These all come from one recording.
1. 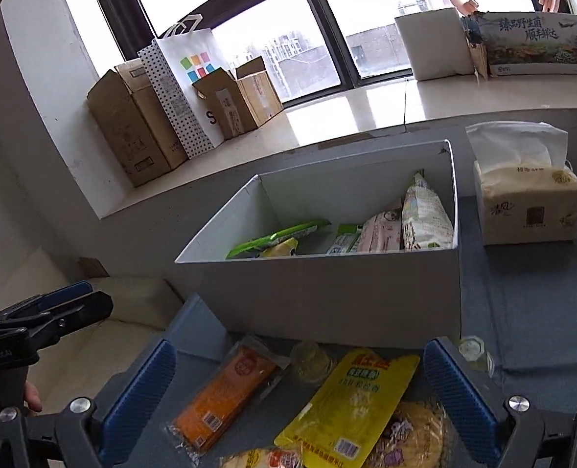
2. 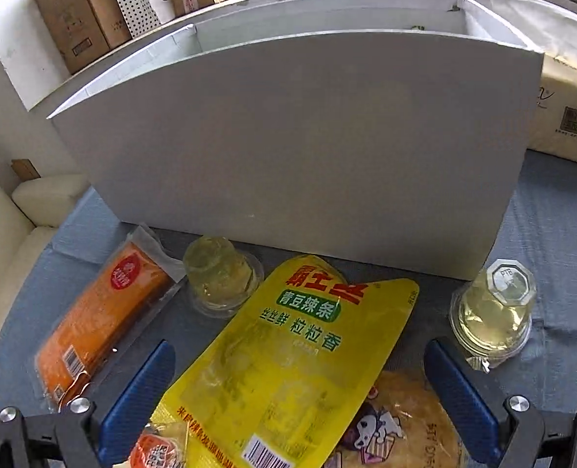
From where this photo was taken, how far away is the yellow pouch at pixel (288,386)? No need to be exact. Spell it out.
One hundred four millimetres
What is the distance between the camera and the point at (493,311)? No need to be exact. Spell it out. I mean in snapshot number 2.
One hundred seven millimetres
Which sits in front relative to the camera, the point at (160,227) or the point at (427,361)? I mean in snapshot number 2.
The point at (427,361)
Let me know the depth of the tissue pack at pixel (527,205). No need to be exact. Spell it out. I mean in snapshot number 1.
Two hundred fifty-four millimetres
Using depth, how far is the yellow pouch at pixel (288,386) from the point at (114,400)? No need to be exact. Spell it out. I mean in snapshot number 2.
Sixty-four millimetres
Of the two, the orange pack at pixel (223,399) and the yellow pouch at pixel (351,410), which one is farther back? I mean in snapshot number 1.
The orange pack
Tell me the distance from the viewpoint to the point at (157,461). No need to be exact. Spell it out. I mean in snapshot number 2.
Eighty-nine millimetres
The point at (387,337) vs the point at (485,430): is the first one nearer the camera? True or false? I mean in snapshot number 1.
False
